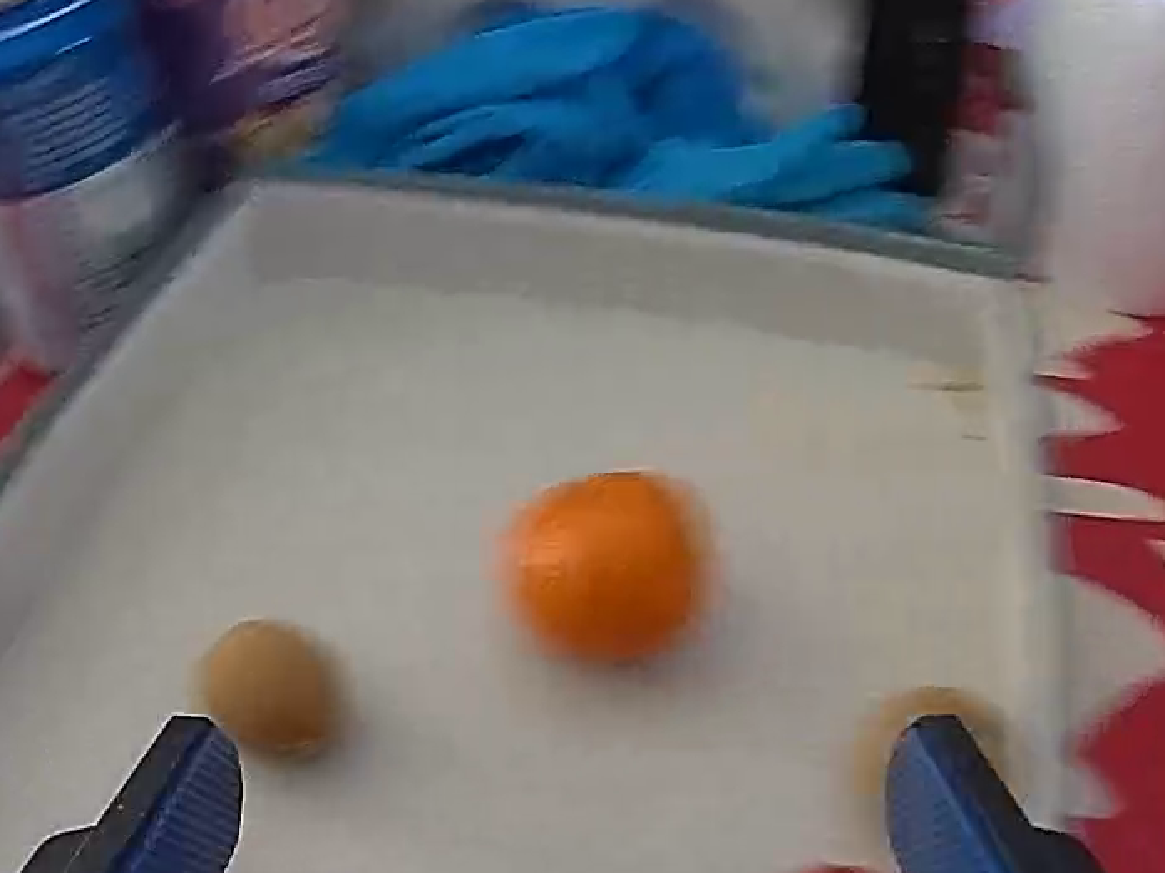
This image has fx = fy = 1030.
Is the large orange at x=600, y=557 more than 7 cm in width?
Answer:
No
What is the distance between the camera and the large orange at x=600, y=557? Roughly is fine.
Answer:
18 cm
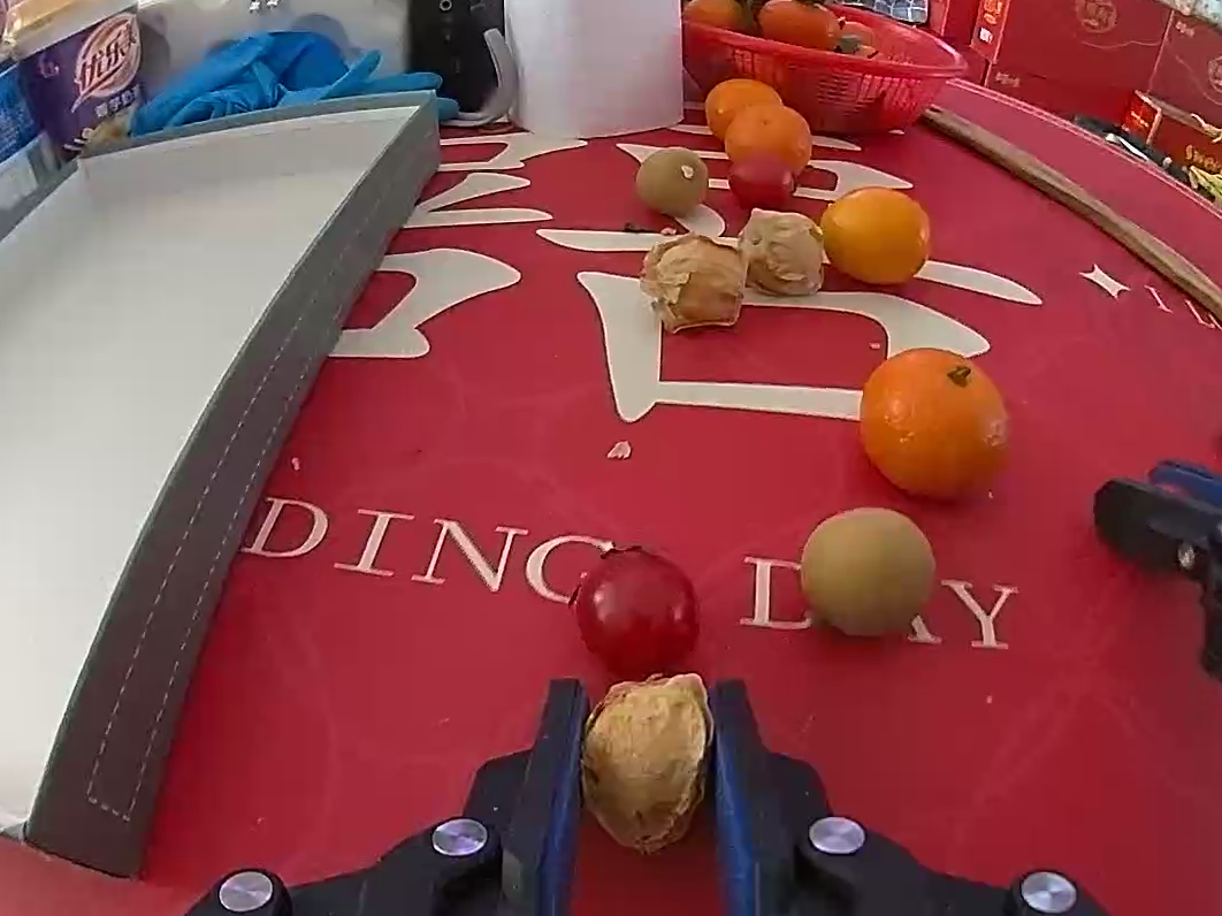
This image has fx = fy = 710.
Is the red tomato at x=638, y=610 more than 1.1 cm in width?
Answer:
Yes
What is the distance between the camera and the green-brown round fruit at x=868, y=563? Roughly is fine.
Answer:
13 cm
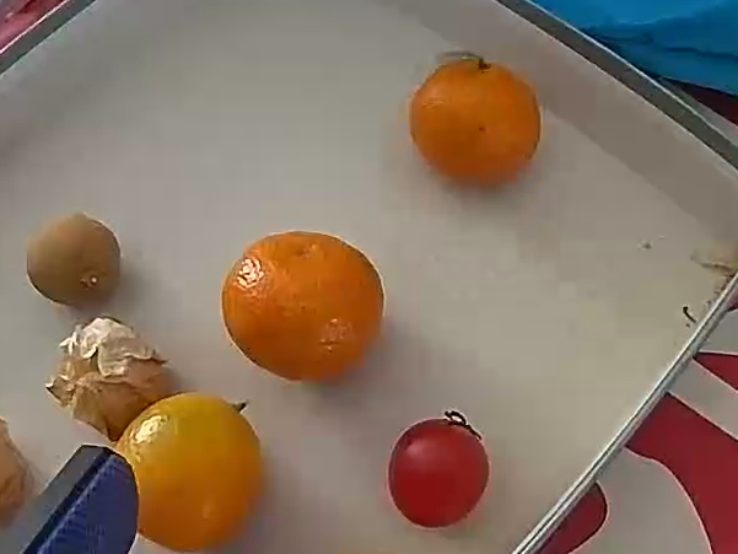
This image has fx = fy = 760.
Is the tangerine at x=300, y=296 more than 8 cm in width?
Answer:
No
What is the distance between the camera and the tangerine at x=300, y=296? Roughly is fine.
Answer:
17 cm
